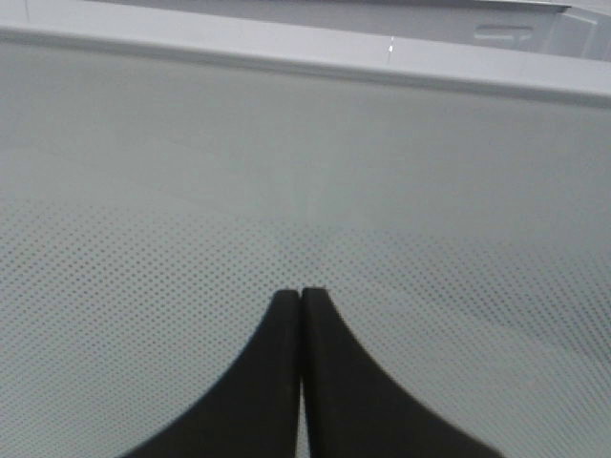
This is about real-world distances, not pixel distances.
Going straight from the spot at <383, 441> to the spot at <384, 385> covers 0.7 inches.
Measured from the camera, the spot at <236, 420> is 2.6 inches away.
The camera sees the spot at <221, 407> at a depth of 2.8 inches.
